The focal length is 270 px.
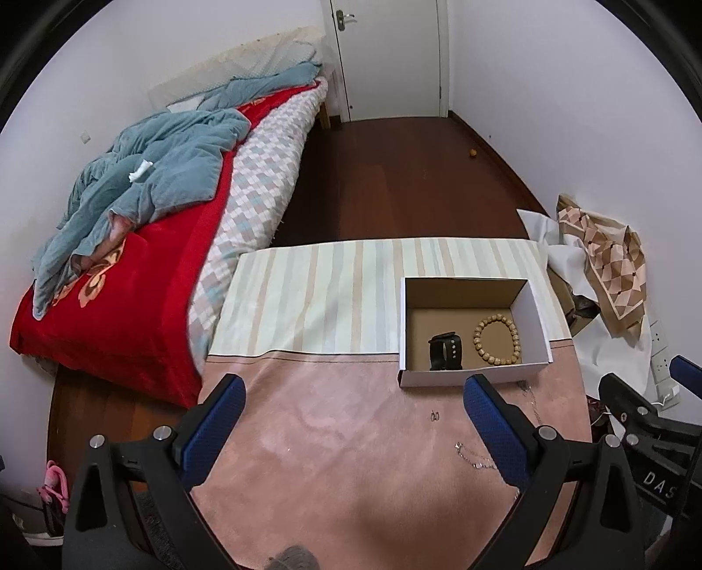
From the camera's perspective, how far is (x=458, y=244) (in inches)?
17.60

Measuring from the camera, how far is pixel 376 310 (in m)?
0.391

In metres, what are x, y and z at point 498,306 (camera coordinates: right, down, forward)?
(0.217, 0.013, 0.361)

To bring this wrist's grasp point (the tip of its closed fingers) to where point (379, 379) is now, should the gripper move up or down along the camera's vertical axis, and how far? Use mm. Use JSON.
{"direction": "down", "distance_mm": 71}

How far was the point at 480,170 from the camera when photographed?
135.6cm

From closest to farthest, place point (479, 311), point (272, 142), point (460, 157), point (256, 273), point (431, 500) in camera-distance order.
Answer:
point (431, 500), point (479, 311), point (256, 273), point (272, 142), point (460, 157)

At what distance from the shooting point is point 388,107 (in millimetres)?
1855

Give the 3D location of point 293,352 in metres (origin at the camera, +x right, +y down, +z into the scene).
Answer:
(-0.082, 0.075, 0.361)

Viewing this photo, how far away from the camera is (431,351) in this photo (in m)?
0.316

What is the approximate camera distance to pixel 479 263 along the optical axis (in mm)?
418

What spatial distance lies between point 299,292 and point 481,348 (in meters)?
0.286

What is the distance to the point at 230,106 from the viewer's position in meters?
1.317

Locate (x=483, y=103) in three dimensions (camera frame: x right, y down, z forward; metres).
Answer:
(0.855, -1.272, 1.262)

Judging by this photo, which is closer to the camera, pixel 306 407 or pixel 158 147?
pixel 306 407

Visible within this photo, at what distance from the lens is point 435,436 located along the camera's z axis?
28.3 centimetres

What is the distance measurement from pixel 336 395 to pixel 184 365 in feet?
0.889

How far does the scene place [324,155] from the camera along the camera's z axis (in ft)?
5.248

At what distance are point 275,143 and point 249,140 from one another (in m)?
0.104

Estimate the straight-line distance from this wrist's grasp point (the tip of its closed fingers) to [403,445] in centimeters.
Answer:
21.7

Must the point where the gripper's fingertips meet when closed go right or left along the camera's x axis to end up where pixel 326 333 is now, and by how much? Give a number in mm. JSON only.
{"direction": "left", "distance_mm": 37}

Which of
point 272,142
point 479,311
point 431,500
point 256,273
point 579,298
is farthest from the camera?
point 272,142

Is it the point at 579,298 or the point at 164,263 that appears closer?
the point at 164,263

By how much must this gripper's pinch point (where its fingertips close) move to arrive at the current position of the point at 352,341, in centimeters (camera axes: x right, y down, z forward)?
(0.0, 2.5, 23.8)

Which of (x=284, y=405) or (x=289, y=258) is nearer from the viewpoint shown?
(x=284, y=405)

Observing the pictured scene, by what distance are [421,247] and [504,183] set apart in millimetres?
1249

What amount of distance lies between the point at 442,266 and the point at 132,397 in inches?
48.79

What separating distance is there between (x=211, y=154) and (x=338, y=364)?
65.1 centimetres
